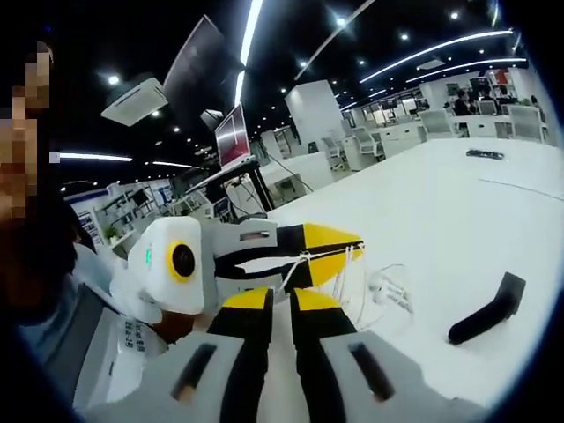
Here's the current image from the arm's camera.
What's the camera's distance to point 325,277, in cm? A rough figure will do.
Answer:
It's 16 cm away.
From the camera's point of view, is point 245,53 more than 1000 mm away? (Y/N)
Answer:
Y.
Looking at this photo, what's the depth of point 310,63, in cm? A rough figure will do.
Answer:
About 349 cm from the camera.
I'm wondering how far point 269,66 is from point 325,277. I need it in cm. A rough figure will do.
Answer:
Around 463 cm, point to point.
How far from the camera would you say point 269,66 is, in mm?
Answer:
I'd say 3329 mm.
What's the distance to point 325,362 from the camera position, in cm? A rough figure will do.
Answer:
Around 5 cm.
